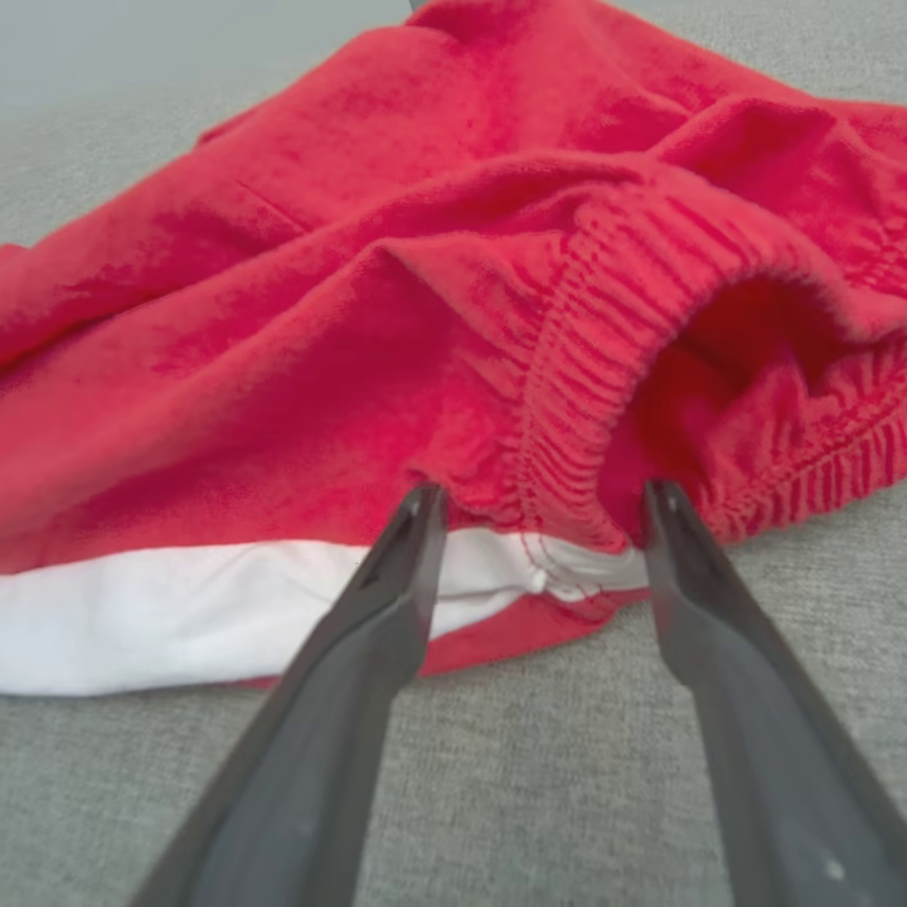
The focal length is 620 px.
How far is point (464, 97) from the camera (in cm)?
14.4
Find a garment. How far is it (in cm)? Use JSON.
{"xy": [544, 268], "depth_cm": 9.4}
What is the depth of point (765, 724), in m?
0.066
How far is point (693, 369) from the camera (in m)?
0.116
